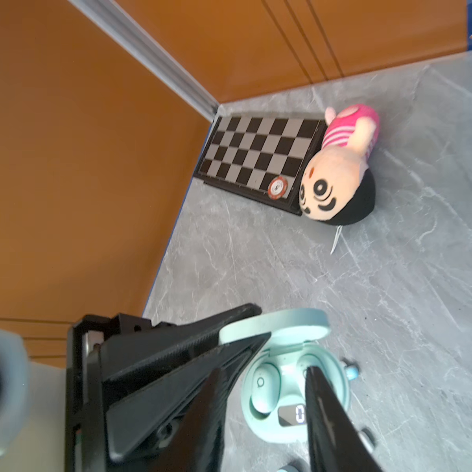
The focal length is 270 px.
When painting this scene from back to front, would the lid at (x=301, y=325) be painted before the plush doll?
Answer:
No
A scan reads the image's pixels row by row starting from the top. Which does it reach first, the plush doll or the lid?
Answer:
The plush doll
If the photo is cropped starting at the upper edge, would the lid be removed before the plush doll?
Answer:
No
Would it be wrong to say the gripper is to the left of the plush doll in the wrist camera image?
Answer:
No
Dragging both straight at the camera, does the lid reach it after the plush doll?
Answer:
No
Which way, right or left, should a helper shove the plush doll, as seen by the camera, so the gap between it and the gripper grows?
Answer:
Right
